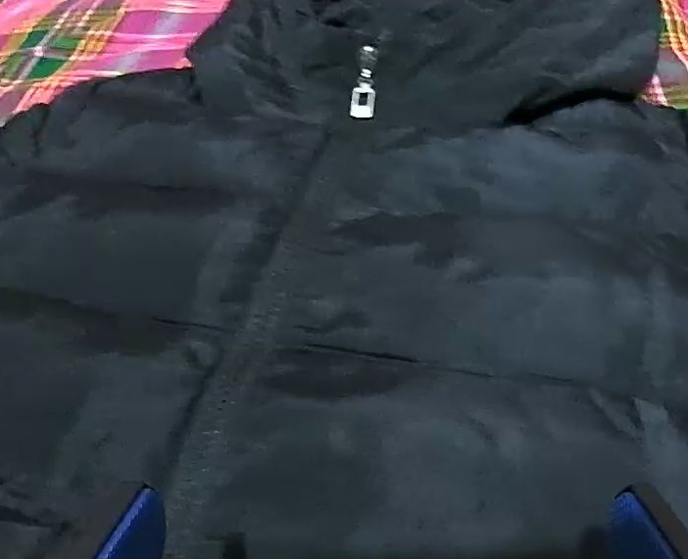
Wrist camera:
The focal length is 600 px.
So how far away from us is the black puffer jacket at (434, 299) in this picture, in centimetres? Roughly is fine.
About 21cm.
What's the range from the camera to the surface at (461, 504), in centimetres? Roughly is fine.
About 15cm.
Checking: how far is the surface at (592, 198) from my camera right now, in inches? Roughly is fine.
About 9in.
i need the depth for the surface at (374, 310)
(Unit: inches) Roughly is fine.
About 8in.
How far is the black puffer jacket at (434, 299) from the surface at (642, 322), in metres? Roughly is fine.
About 0.07m.
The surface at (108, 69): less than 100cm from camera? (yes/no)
Yes.
